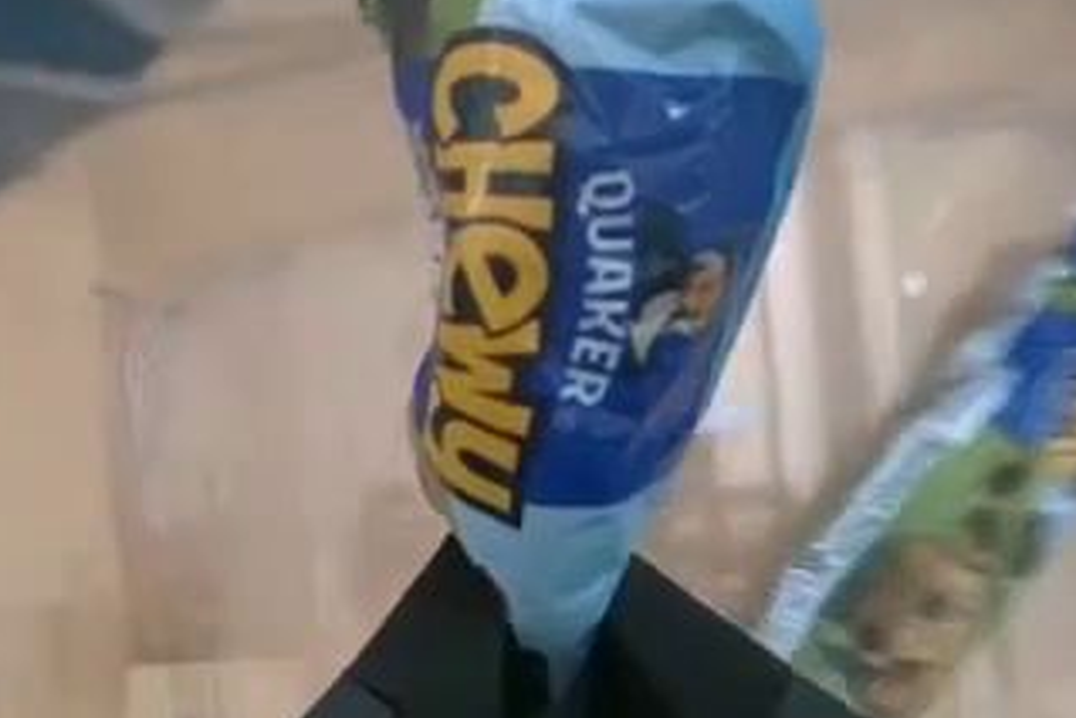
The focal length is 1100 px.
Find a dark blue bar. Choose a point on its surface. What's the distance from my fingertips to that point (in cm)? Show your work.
Where the fingertips would meet: at (516, 604), depth ≈ 10.9 cm
Dark blue bar: at (979, 472), depth ≈ 21.0 cm
Forward = object depth - fingertip depth = 21.0 - 10.9 = 10.1 cm
Right of the fingertips ≈ 9.9 cm
Down from the fingertips ≈ -0.8 cm
Straight-line distance = √(forward² + right² + down²) = √(10.1² + 9.9² + (-0.8)²) = 14.2 cm
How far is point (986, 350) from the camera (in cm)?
22.1
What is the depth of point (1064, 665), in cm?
22.4
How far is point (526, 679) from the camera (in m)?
0.086
